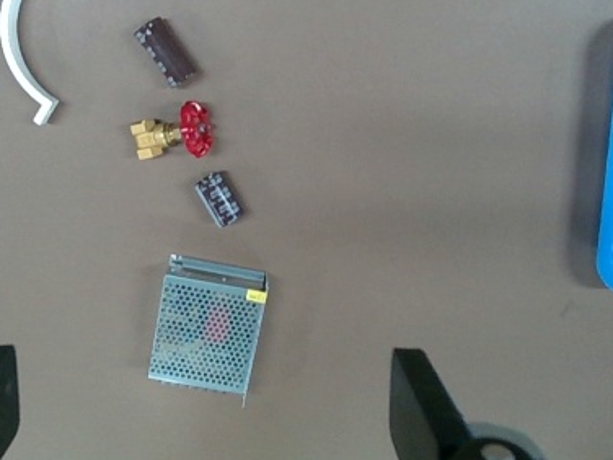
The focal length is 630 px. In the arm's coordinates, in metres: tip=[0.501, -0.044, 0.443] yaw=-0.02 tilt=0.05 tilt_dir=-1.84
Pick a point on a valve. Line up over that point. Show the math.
Valve: at (157, 136)
Where the gripper would land: (238, 144)
Error right in the picture ~ -0.074 m
Error up in the picture ~ 0.013 m
Picture right, in the arm's axes = (cos(yaw), sin(yaw)) = (cos(-0.02), sin(-0.02)) = (1.000, -0.020)
Picture up, in the arm's axes = (-sin(yaw), cos(yaw)) = (0.020, 1.000)
Move = error right * picture right + error up * picture up = -0.074 * (1.000, -0.020) + 0.013 * (0.020, 1.000) = (-0.074, 0.014) m
Goal = tip + move = (0.501, -0.044) + (-0.074, 0.014) = (0.427, -0.030) m
Length of the move = sqrt((-0.074)**2 + 0.014**2) = 0.075 m
Lined up already (within 0.02 m)? 0.075 >= 0.02, so no
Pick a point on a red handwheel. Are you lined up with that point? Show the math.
Red handwheel: at (196, 128)
Where the gripper would land: (238, 144)
Error right in the picture ~ -0.036 m
Error up in the picture ~ 0.021 m
Picture right, in the arm's axes = (cos(yaw), sin(yaw)) = (cos(-0.02), sin(-0.02)) = (1.000, -0.020)
Picture up, in the arm's axes = (-sin(yaw), cos(yaw)) = (0.020, 1.000)
Move = error right * picture right + error up * picture up = -0.036 * (1.000, -0.020) + 0.021 * (0.020, 1.000) = (-0.036, 0.022) m
Goal = tip + move = (0.501, -0.044) + (-0.036, 0.022) = (0.465, -0.022) m
Length of the move = sqrt((-0.036)**2 + 0.022**2) = 0.042 m
Lined up (within 0.02 m)? 0.042 >= 0.02, so no
